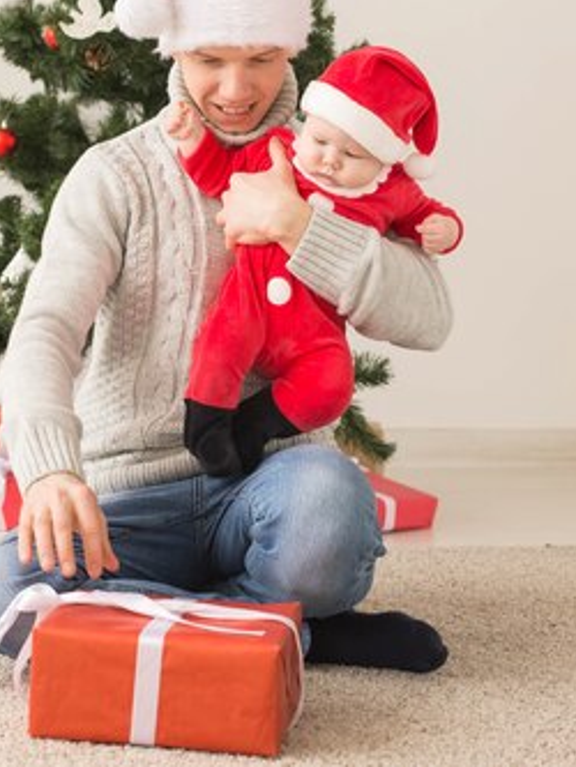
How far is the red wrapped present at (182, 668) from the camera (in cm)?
154.0
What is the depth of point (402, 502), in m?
2.693
